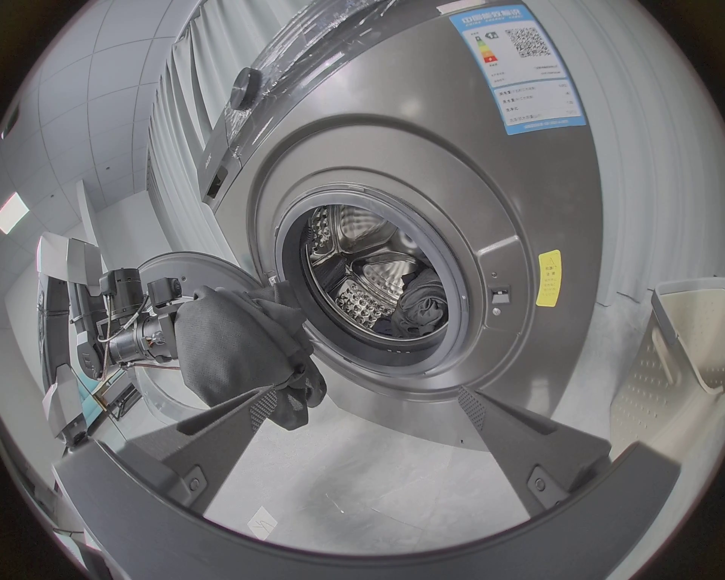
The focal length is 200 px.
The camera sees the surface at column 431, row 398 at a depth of 0.311 m.
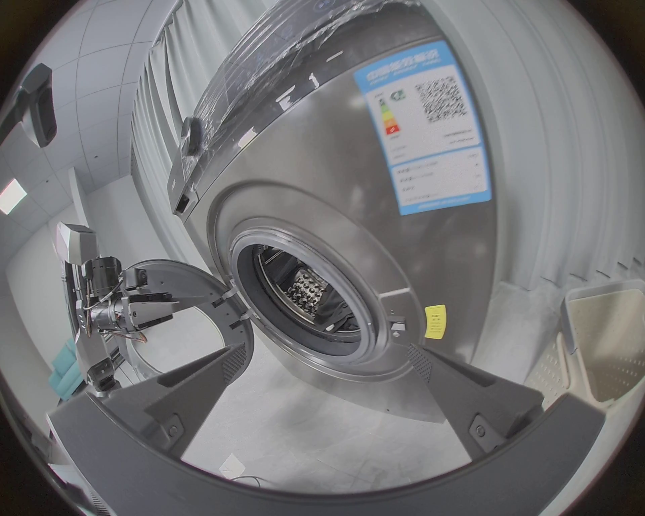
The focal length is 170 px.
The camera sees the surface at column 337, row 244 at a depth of 0.182 m.
